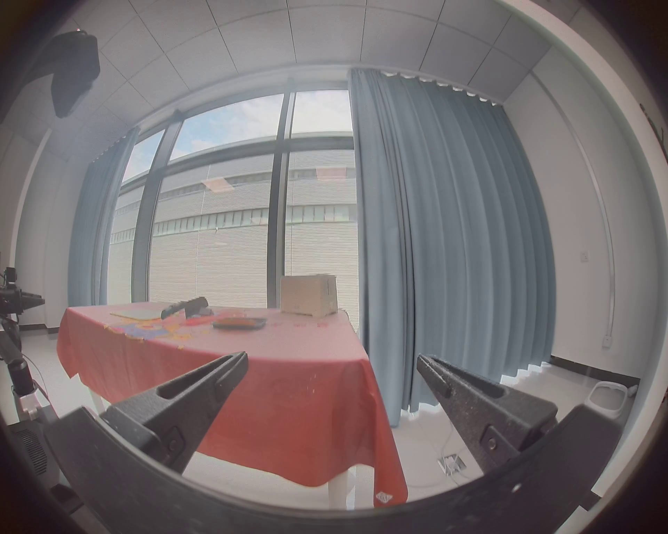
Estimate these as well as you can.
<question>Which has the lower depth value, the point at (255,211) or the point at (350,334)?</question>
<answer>The point at (350,334)</answer>
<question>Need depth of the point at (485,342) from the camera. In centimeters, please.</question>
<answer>102.3cm</answer>
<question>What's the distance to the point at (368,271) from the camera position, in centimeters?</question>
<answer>101.0cm</answer>
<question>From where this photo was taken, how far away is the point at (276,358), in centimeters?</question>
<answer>28.2cm</answer>
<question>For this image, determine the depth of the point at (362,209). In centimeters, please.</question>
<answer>105.5cm</answer>
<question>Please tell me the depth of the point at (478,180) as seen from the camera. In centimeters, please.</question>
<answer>111.6cm</answer>
